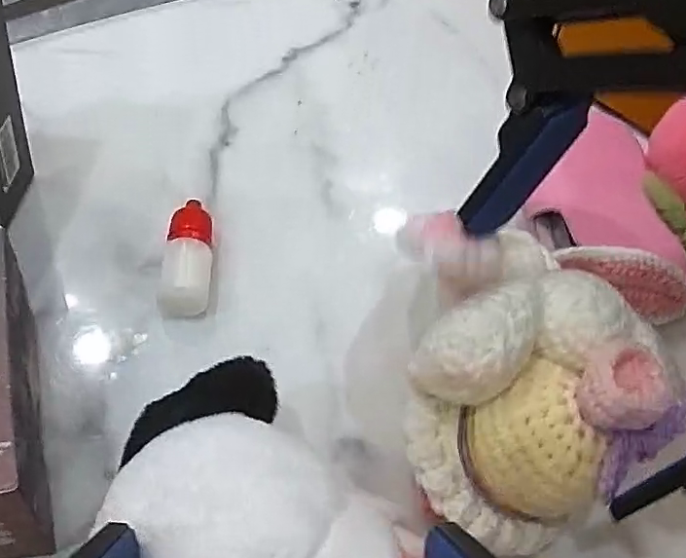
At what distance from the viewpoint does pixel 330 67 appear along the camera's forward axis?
1.212 ft

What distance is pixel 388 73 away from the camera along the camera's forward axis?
14.72 inches

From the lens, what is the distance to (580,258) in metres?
0.278

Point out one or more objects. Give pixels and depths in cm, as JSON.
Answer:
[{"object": "white plush dog", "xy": [254, 545], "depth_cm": 14.6}, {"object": "small red-capped bottle", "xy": [188, 258], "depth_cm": 26.1}, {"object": "marble table", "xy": [332, 88], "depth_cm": 35.9}, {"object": "pink pouch", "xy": [595, 195], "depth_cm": 30.7}]

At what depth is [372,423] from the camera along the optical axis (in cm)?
24.7

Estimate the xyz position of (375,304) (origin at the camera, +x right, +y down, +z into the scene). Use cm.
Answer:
(1.2, 1.0, 27.9)

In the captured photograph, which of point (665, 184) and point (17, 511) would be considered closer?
point (17, 511)

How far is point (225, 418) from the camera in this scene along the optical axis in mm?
179

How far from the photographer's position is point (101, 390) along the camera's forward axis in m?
0.238

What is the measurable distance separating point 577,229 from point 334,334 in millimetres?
111

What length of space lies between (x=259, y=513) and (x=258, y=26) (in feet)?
0.992

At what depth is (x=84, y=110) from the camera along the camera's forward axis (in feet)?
1.066

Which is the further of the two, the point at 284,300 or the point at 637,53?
the point at 284,300

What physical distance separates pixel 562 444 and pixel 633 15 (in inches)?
4.31

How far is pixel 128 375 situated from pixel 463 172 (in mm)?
179

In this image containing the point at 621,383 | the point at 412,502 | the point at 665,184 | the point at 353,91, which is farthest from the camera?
the point at 353,91

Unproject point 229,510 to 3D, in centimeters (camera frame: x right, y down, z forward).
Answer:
(-2.5, 5.0, 15.2)

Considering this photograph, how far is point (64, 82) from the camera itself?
337mm
